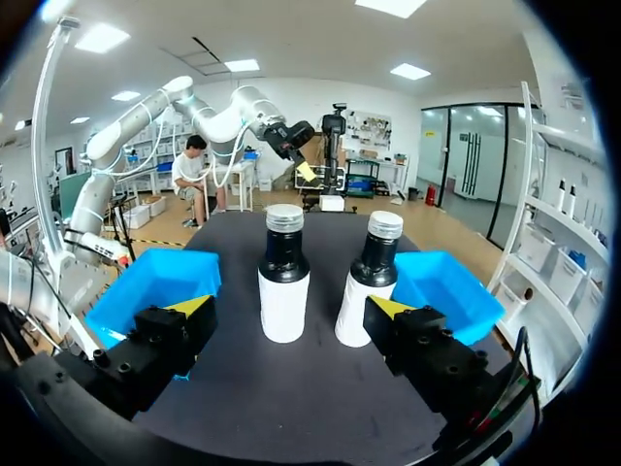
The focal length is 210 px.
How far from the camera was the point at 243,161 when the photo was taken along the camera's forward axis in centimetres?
261.8

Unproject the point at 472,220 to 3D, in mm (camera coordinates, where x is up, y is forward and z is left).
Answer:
(118, 2748, -3131)

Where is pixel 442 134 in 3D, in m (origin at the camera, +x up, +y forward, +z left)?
(2.001, 3.285, -3.088)

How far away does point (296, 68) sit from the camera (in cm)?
310.1

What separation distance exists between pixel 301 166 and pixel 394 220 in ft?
0.883

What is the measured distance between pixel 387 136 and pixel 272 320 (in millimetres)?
4946

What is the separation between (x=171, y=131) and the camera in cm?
365.4

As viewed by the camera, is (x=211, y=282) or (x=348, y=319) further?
(x=211, y=282)

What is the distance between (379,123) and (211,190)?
152.18 inches

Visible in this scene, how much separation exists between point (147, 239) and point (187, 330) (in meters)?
2.645

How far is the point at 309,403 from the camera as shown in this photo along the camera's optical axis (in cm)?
18.0

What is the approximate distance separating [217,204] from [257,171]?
197.1cm

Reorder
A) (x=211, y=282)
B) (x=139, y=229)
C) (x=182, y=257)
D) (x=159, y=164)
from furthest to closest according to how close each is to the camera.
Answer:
(x=159, y=164), (x=139, y=229), (x=182, y=257), (x=211, y=282)

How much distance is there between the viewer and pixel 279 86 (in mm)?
3664

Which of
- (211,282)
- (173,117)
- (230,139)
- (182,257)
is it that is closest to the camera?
(211,282)

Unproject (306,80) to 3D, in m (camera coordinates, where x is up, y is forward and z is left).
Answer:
(3.189, 3.615, -0.146)

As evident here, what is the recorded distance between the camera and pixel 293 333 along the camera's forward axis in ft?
0.876

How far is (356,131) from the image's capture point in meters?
4.109

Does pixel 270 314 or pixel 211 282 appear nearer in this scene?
pixel 270 314

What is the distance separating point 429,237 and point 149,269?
2.972m

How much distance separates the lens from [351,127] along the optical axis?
4075mm

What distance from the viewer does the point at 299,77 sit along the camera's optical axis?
356.5 cm

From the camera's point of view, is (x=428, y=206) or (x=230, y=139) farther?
(x=428, y=206)
